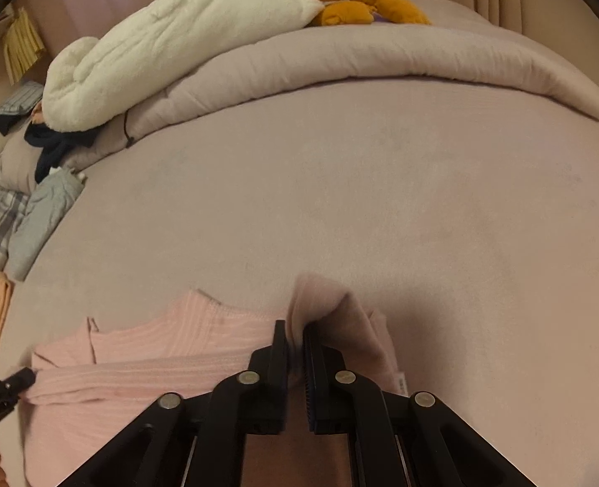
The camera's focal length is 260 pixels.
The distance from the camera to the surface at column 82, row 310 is 0.182 meters.
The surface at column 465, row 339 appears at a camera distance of 0.111 meters.
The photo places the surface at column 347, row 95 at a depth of 0.276 meters.
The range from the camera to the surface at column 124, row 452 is 0.038 meters.
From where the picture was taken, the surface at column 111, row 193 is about 0.290 meters away.
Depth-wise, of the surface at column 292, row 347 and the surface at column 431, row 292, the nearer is the surface at column 292, row 347.
